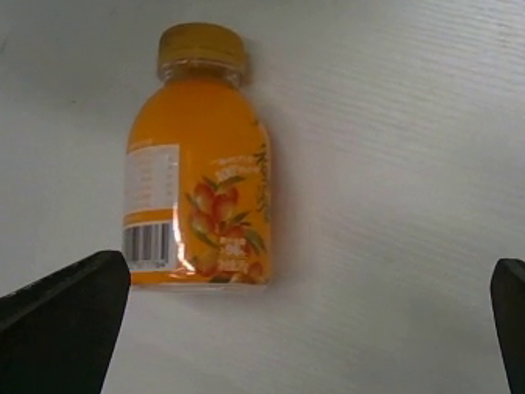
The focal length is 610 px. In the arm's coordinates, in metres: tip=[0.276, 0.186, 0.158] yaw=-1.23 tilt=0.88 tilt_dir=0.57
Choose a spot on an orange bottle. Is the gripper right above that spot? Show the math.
Orange bottle: pixel (197, 226)
Going straight down, the gripper lands at: (402, 230)
Gap right in the image ≈ -0.069 m
Gap up in the image ≈ 0.004 m
Image right, in the arm's axes = (cos(yaw), sin(yaw)) = (cos(-1.23), sin(-1.23)) = (0.334, -0.942)
Image up, in the arm's axes = (-sin(yaw), cos(yaw)) = (0.942, 0.334)
Move = gap right · image right + gap up · image up = -0.069 · (0.334, -0.942) + 0.004 · (0.942, 0.334) = (-0.019, 0.066) m
New position = tip + move = (0.276, 0.186) + (-0.019, 0.066) = (0.257, 0.252) m
Length of the move = √((-0.019)² + 0.066²) = 0.069 m
Lined up (within 0.02 m)? 0.069 ≥ 0.02, so no
